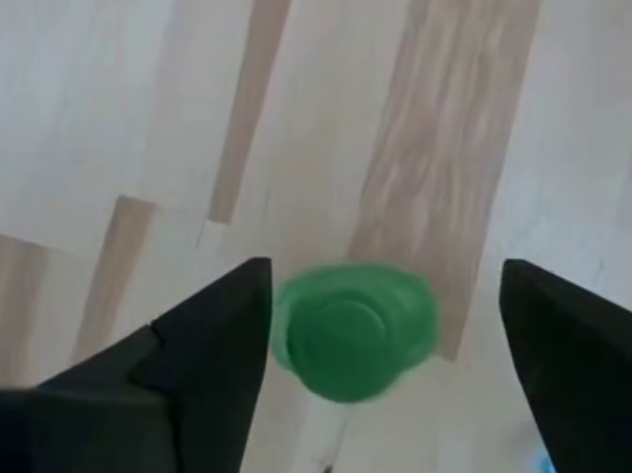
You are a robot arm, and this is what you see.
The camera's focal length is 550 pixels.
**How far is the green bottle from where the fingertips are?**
1.4 centimetres.

